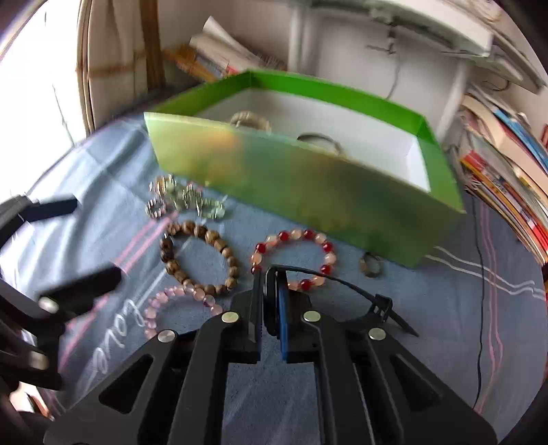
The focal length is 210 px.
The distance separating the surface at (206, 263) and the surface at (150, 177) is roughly thirteen centimetres.
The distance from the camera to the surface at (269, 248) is sixteen centimetres.
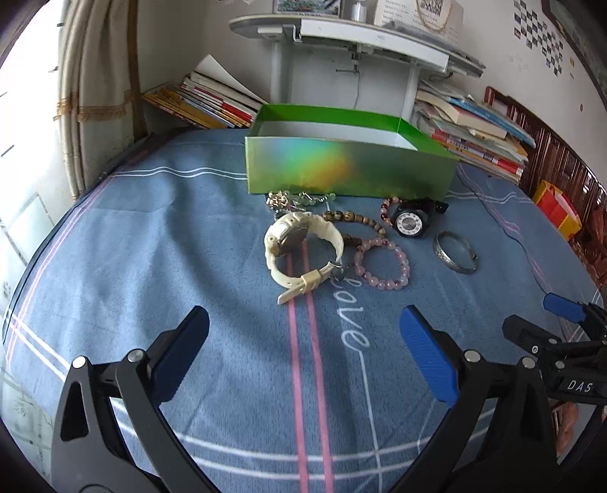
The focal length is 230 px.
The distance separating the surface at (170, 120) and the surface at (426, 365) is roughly sixty-four centimetres.
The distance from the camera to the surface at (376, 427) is ten centimetres.
